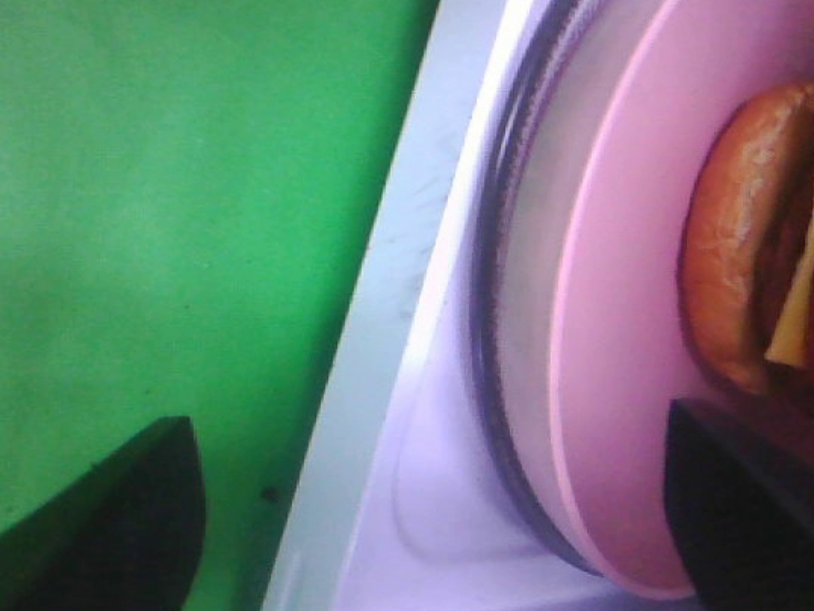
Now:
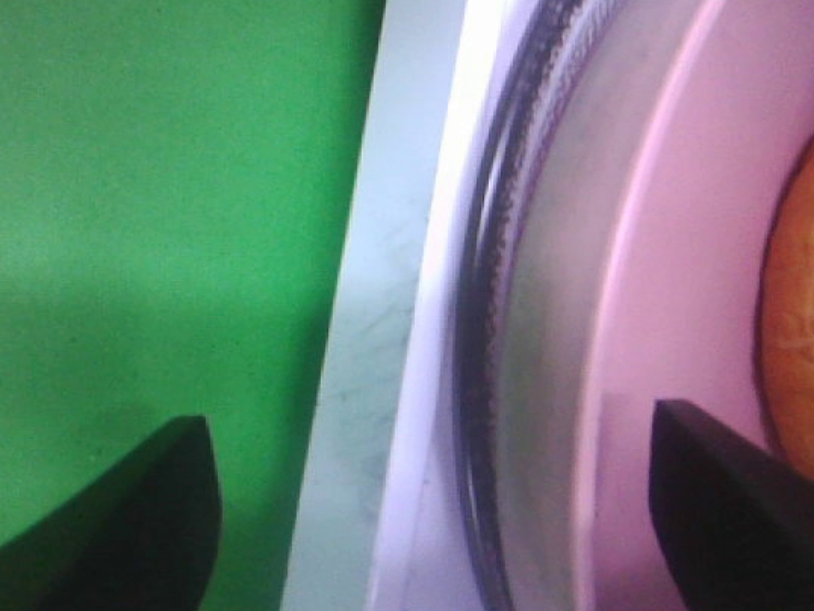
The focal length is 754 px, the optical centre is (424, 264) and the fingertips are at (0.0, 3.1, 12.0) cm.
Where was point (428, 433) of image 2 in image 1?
[455, 257]
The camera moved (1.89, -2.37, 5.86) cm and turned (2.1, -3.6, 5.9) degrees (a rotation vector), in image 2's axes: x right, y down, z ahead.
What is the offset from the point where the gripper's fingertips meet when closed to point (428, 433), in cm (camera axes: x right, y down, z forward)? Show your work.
Match in image 1: (455, 257)
Lens distortion: small
Corrected for the turn = (455, 257) rotated by (-2.1, 3.6, -5.9) degrees = (503, 279)
Shift in y = 279 - 433 = -154 px
Pixels from centre = 279 - 264 = 15 px
Depth = (focal length × move down - pixels from centre × move ahead) / shift = (754 × (-2.37) - 15 × 5.86) / (-154) = (-1786.98 - 87.9) / (-154) = -1874.88 / (-154) = 12.2 cm
Right of the camera = (x - centre x) × depth / focal length = (428 - 424) × 12.2 / 754 = 0.1 cm
Down from the camera = (y - centre y) × depth / focal length = (433 - 264) × 12.2 / 754 = 2.7 cm
From the fingertips = (right, down, depth) - fingertips = (0.1, 2.7, 12.2) - (0.0, 3.1, 12.0) = (0.1, -0.4, 0.2) cm
Is that point where the fingertips would close? yes
